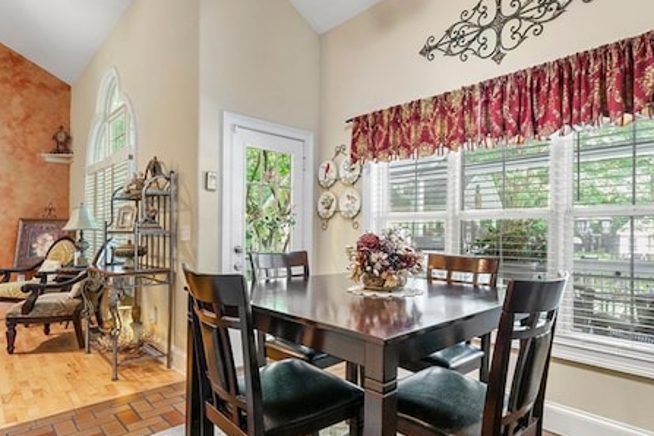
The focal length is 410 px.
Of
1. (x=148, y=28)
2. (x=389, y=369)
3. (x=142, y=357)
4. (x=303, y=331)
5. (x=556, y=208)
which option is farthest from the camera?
(x=148, y=28)

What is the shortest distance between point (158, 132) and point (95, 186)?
7.77ft

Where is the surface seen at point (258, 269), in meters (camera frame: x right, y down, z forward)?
(-0.41, 0.32, 2.47)

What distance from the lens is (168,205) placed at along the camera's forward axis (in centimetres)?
356

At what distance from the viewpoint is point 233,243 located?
3.41 m

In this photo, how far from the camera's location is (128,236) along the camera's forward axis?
4441mm

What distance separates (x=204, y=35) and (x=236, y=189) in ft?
3.95

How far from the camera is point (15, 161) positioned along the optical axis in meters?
6.19

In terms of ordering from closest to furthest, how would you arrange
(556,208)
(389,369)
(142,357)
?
(389,369)
(556,208)
(142,357)

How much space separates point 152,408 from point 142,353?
1136 millimetres

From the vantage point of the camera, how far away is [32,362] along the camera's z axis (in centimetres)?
346

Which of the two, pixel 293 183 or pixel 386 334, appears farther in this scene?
pixel 293 183

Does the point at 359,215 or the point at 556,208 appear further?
the point at 359,215

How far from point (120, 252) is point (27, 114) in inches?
164

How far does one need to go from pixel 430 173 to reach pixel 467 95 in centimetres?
64

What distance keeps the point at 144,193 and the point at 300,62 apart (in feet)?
6.13

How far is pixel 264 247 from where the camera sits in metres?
3.68

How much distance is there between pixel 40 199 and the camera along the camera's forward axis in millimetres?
6379

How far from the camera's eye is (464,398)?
4.51 ft

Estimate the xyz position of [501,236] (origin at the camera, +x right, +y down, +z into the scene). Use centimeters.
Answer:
(119, 13, 280)

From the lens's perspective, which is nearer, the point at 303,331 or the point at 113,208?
the point at 303,331

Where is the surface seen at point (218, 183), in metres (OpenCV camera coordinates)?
(-0.87, -0.27, 3.32)

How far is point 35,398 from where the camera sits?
2.75 meters
